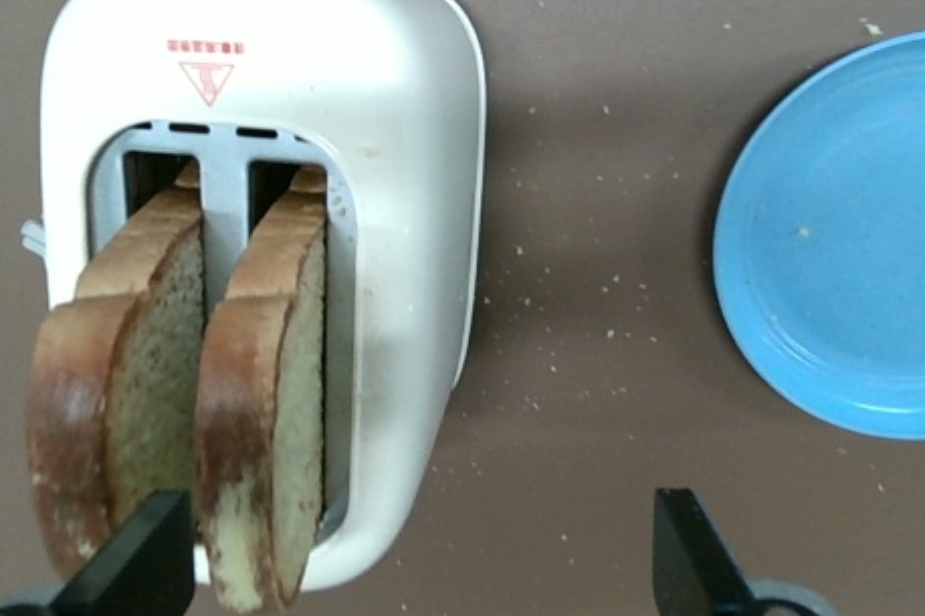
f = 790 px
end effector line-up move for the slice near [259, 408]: Left 41 millimeters / up 13 millimeters.
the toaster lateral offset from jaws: Left 55 millimeters.
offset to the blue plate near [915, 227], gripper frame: Right 223 millimeters / up 36 millimeters / forward 217 millimeters.
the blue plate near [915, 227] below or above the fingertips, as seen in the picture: Above.
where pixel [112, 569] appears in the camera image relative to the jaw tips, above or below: Below.
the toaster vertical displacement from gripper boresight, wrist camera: Up 99 millimeters.
